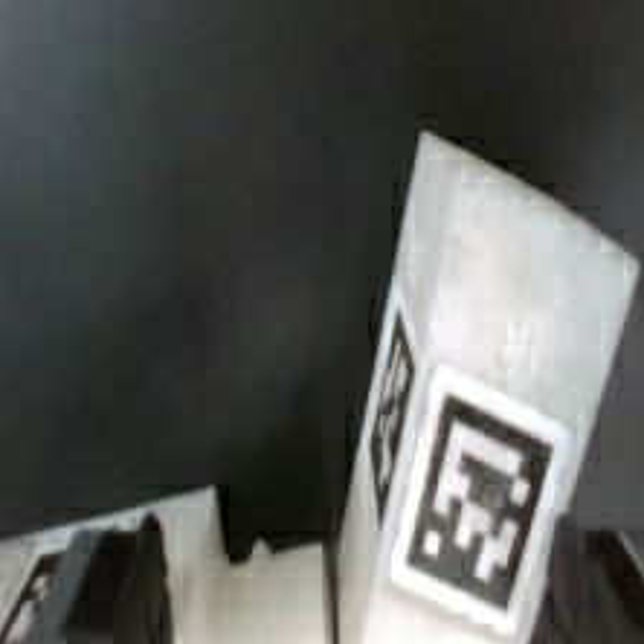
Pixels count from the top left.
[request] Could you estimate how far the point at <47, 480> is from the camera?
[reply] Somewhere near 11.2 cm.
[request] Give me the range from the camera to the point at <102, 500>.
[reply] 11.3 cm or so.
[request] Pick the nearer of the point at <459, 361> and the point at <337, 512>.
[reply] I'd say the point at <459, 361>.
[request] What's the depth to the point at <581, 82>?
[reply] The camera is 9.7 cm from the point at <581, 82>.
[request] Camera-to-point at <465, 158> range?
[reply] I'd estimate 9.3 cm.
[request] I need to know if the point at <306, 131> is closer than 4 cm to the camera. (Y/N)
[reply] N
